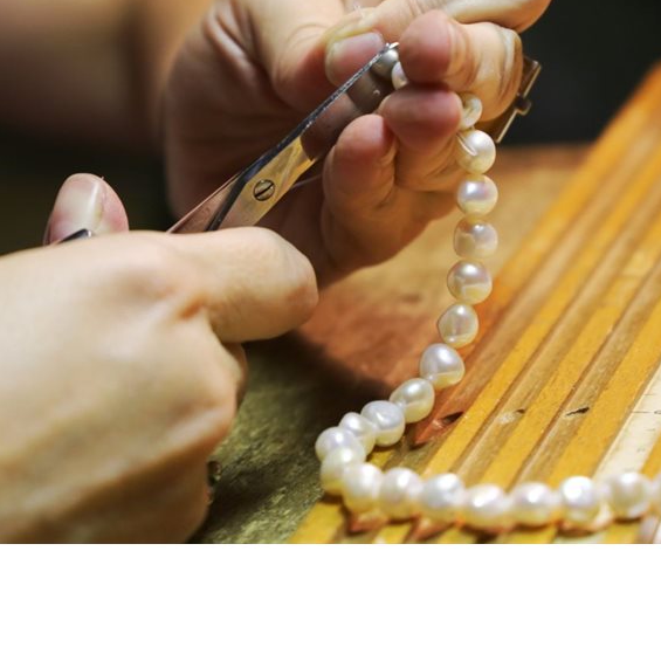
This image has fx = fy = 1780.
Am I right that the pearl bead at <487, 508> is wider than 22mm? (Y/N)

N.

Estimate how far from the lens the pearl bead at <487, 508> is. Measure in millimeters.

It's about 340mm away.

